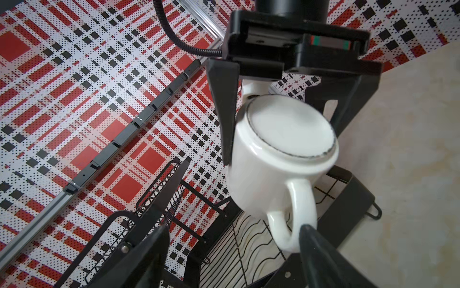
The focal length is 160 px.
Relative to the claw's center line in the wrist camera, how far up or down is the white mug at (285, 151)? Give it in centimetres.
up 3.7 cm
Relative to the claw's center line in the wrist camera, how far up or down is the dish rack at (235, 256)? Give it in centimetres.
down 31.9 cm
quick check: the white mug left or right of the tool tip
right
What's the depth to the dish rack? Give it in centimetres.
~39.1 cm
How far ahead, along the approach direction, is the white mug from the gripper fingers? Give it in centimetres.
~2.6 cm
